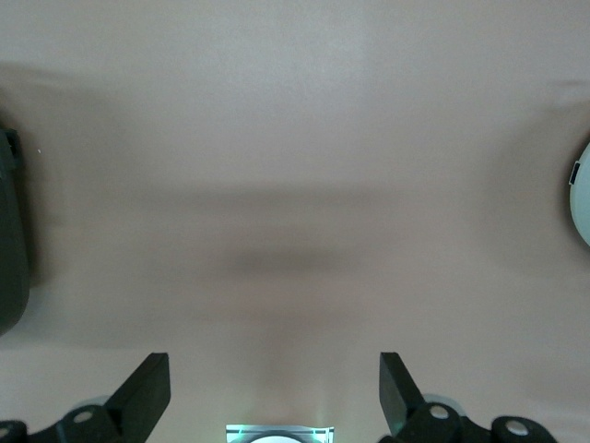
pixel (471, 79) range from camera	461 millimetres
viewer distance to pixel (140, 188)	495 millimetres
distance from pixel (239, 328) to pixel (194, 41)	412 millimetres
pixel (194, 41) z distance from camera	439 millimetres
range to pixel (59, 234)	511 millimetres
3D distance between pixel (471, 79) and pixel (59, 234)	607 millimetres
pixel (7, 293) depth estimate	471 millimetres
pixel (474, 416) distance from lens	637 millimetres
